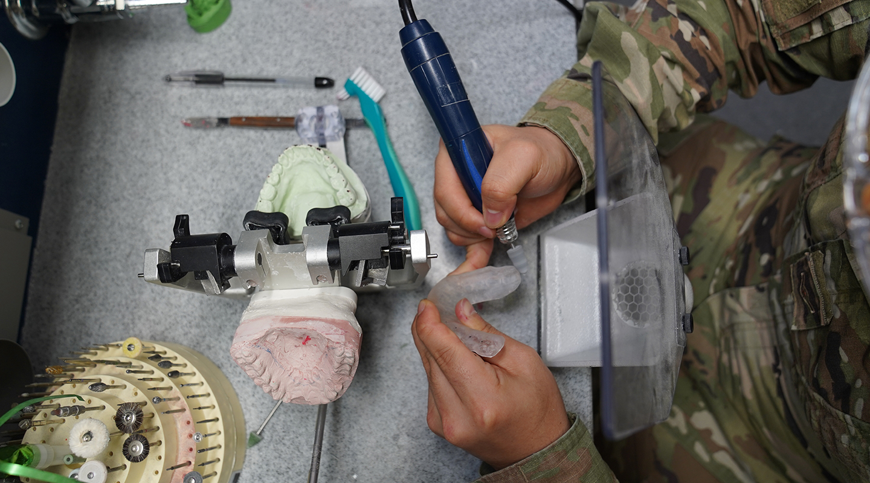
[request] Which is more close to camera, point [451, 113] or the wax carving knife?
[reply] point [451, 113]
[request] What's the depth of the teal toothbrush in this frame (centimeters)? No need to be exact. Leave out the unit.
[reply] 49
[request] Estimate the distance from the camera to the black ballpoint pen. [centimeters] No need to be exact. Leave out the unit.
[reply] 51
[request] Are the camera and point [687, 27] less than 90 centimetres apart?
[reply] yes
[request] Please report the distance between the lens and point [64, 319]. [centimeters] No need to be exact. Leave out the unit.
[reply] 49
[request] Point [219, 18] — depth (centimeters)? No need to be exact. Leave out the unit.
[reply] 53
